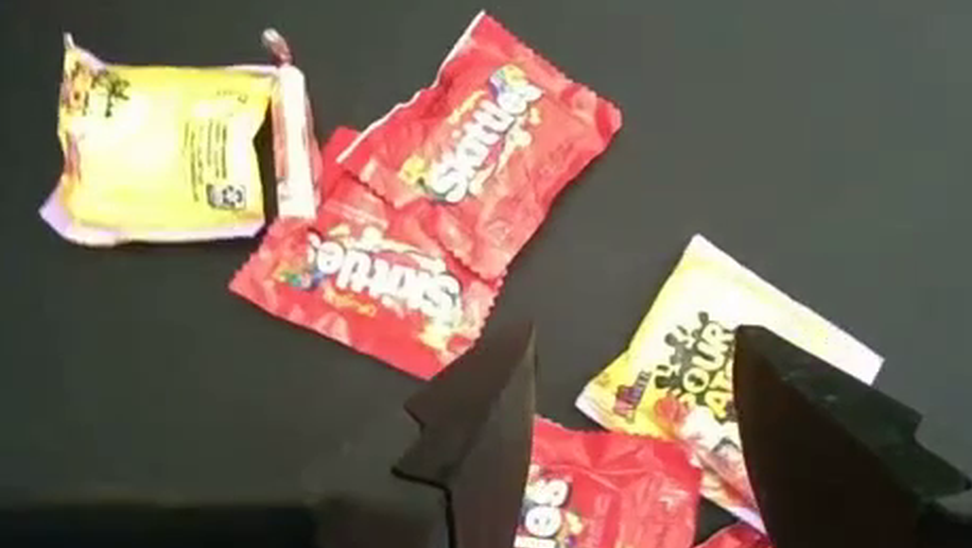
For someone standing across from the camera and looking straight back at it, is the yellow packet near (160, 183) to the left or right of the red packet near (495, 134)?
right
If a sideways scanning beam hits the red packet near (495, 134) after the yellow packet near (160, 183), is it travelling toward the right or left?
right
